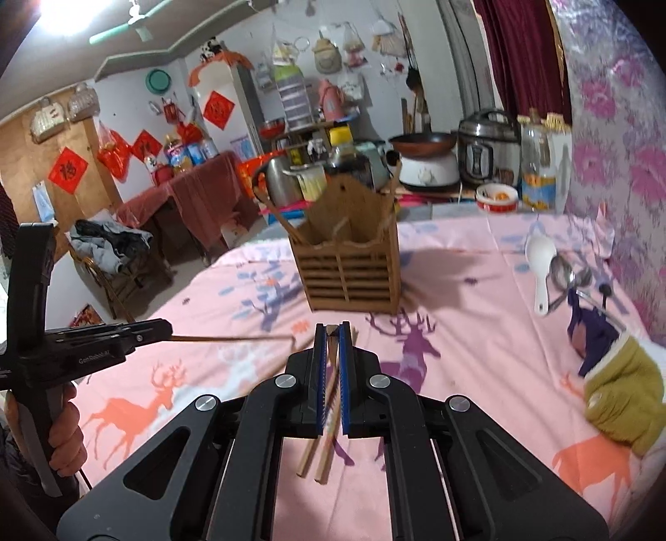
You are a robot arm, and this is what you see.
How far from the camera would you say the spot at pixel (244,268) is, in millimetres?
624
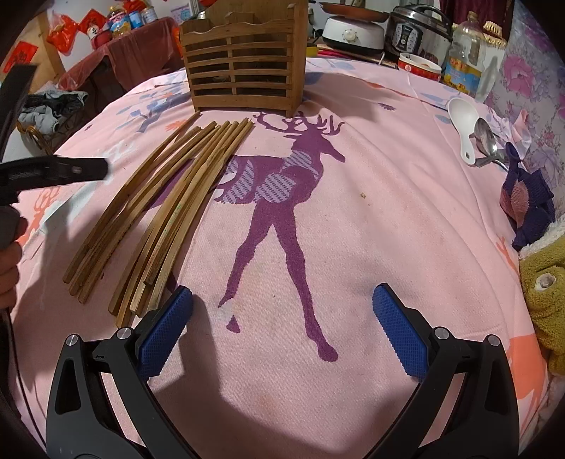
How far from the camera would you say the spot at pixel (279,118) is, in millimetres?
224
